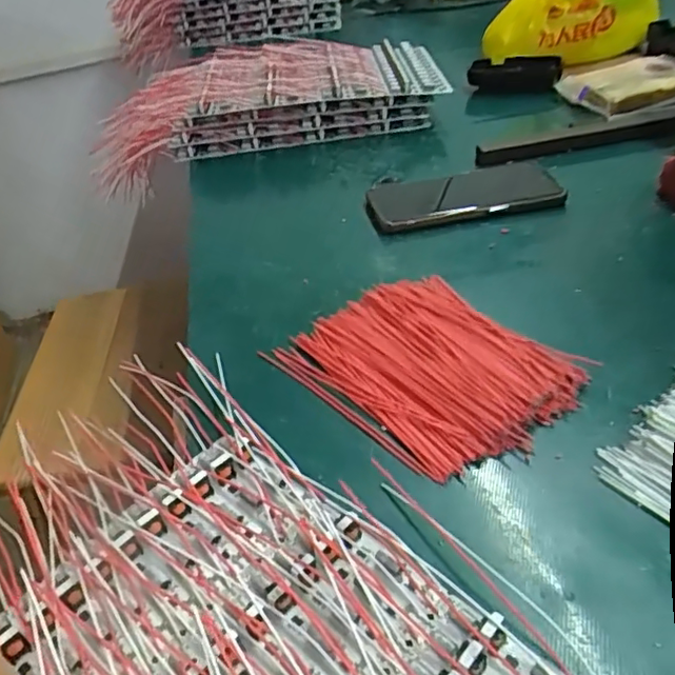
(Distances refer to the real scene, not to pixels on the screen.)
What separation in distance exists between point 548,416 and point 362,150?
41.8 centimetres

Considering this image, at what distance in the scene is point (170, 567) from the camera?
0.923ft

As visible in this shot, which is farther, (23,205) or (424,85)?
(23,205)

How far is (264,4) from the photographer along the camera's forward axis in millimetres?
1070

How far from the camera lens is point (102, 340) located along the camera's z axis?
0.880 m

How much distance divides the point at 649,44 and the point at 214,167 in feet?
1.748

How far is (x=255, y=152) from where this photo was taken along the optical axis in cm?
70.8

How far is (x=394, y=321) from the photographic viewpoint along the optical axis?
1.334 feet

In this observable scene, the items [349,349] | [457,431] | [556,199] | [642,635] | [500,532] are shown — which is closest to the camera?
[642,635]

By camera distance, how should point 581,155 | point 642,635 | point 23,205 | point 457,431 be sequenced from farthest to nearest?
point 23,205
point 581,155
point 457,431
point 642,635

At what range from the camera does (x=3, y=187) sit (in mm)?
1388

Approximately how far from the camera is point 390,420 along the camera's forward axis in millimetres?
351

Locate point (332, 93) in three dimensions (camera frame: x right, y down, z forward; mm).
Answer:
(-6, -262, 674)

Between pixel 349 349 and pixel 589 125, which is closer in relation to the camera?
pixel 349 349

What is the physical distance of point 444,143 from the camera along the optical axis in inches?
25.18

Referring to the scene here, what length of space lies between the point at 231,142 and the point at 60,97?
2.403ft

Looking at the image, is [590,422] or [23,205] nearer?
[590,422]

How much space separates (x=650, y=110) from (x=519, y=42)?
204 millimetres

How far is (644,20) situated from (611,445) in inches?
24.23

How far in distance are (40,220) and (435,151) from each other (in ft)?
3.704

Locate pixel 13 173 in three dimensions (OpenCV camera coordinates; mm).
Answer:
(-728, -368, 1366)

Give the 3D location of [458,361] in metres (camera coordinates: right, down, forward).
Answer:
(0.071, 0.015, 0.370)

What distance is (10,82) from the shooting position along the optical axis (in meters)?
1.230
